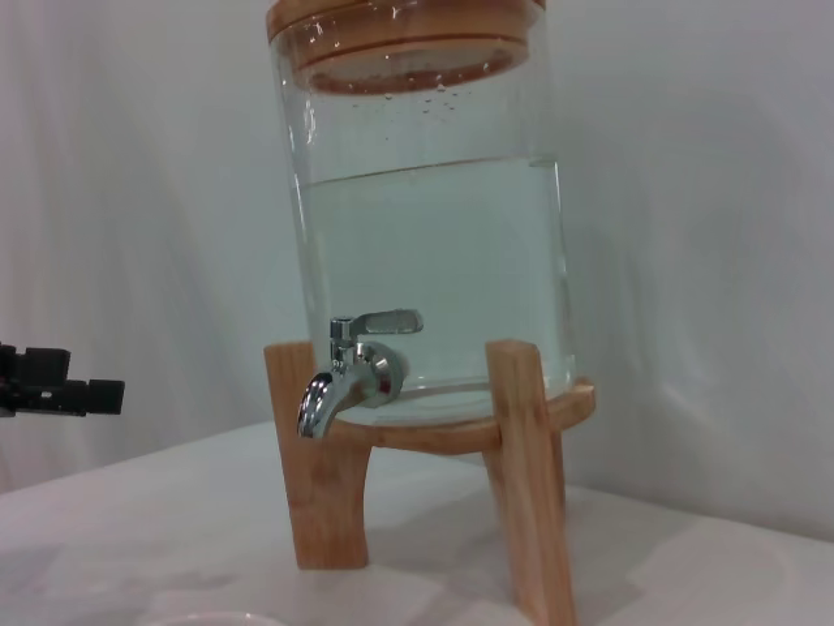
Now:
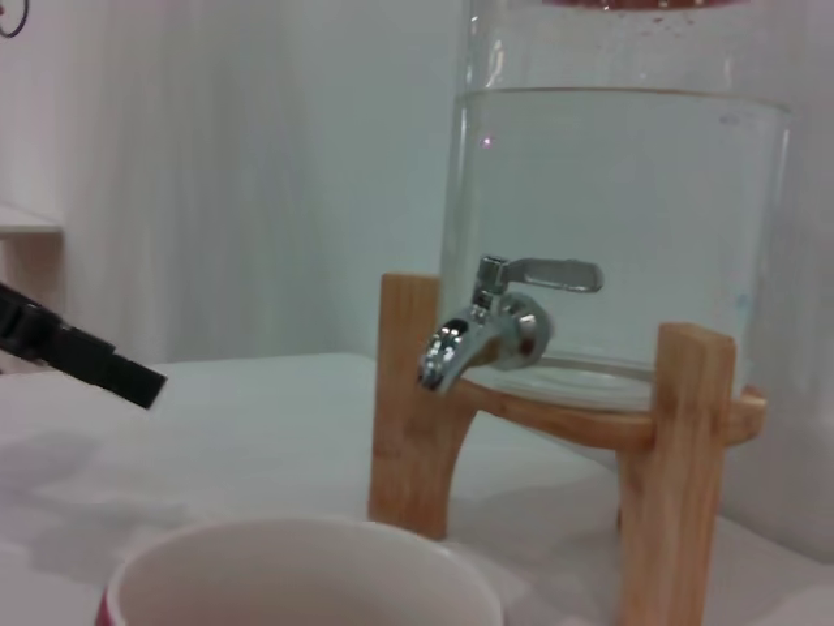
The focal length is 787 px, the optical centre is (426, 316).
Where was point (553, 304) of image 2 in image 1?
[401, 345]
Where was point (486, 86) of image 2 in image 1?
[309, 181]
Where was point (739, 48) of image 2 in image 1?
[501, 115]
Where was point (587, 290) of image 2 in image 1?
[412, 331]
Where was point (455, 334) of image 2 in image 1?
[321, 386]
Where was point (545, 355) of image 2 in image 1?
[404, 388]
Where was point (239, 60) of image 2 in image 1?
[110, 169]
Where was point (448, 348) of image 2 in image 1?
[319, 399]
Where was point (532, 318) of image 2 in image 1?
[385, 361]
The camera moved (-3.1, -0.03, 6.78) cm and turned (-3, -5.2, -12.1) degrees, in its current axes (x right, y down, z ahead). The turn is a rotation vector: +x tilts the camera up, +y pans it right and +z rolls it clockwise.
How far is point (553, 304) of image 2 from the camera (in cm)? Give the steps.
In image 1: (401, 345)
Lens distortion: small
With the camera's turn undone = (401, 345) rotated by (3, 5.2, 12.1) degrees = (471, 306)
Shift in x = 471 − 553 = -82 px
Pixels from centre = 471 − 426 = 45 px
Depth = (focal length × move right − pixels from centre × move ahead) / shift = (787 × (-3.1) − 45 × 6.78) / (-82) = (-2439.7 − 305.1) / (-82) = -2744.8 / (-82) = 33.5 cm
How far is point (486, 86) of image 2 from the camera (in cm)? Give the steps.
In image 1: (309, 181)
Lens distortion: small
With the camera's turn undone = (309, 181) rotated by (3, 5.2, 12.1) degrees = (415, 125)
Shift in x = 415 − 486 = -71 px
Pixels from centre = 415 − 426 = -11 px
Depth = (focal length × move right − pixels from centre × move ahead) / shift = (787 × (-3.1) − (-11) × 6.78) / (-71) = (-2439.7 − (-74.58)) / (-71) = -2365.12 / (-71) = 33.3 cm
